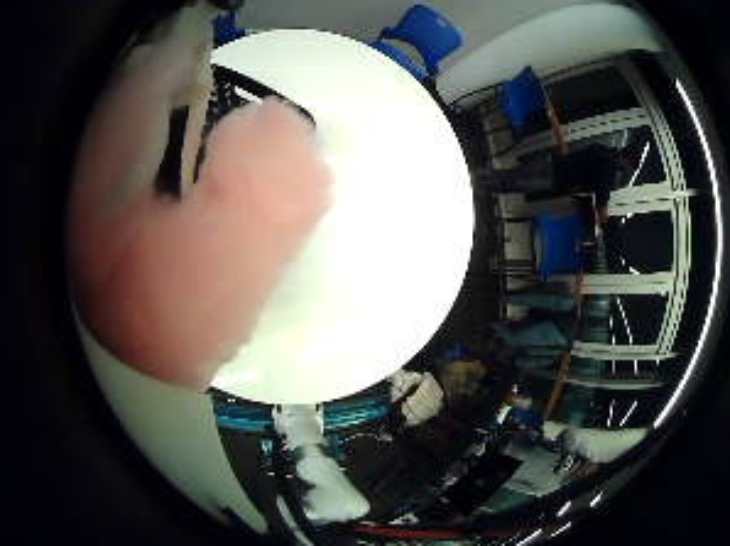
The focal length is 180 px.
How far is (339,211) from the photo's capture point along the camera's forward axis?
1.265 ft

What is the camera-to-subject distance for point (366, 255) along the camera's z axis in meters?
0.423

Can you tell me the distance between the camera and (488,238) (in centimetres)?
192.6

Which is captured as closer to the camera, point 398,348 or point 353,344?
point 353,344

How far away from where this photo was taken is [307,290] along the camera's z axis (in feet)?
1.248

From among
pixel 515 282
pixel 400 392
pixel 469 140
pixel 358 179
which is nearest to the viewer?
pixel 358 179

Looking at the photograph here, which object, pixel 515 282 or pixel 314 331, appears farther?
pixel 515 282

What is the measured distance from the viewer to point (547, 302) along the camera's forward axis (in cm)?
94.6

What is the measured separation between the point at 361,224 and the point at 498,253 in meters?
2.290

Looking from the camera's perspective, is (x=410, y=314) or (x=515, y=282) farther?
(x=515, y=282)

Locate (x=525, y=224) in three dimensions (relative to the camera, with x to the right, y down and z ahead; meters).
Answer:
(2.242, -0.603, 1.880)

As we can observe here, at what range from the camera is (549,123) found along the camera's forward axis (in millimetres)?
976

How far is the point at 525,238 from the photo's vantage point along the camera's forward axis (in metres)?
1.928

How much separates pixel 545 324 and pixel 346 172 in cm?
159.5

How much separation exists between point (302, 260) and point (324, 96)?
0.405 metres

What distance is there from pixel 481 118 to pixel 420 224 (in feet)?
9.654

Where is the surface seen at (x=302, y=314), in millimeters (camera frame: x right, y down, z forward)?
(-131, 88, 381)

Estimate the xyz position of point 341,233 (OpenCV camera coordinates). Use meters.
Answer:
(-0.052, -0.084, 0.394)

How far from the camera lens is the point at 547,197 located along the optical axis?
1.458m

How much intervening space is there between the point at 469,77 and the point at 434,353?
2774 millimetres

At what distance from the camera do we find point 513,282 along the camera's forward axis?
2052 mm

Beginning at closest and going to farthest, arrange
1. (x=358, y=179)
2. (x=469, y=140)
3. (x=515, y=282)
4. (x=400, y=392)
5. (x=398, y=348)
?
1. (x=358, y=179)
2. (x=398, y=348)
3. (x=400, y=392)
4. (x=469, y=140)
5. (x=515, y=282)

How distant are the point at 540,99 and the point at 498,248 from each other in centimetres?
181.2
